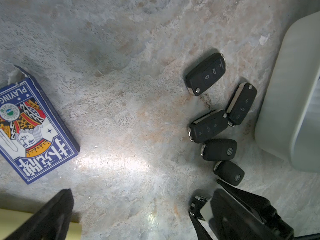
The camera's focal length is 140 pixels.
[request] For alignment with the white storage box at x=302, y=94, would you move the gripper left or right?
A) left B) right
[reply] B) right
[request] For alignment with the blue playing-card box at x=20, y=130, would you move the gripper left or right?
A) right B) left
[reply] B) left
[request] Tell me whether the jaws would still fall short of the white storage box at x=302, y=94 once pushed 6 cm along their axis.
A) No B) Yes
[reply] B) Yes
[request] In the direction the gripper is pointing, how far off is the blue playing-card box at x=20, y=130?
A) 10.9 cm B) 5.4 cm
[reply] B) 5.4 cm
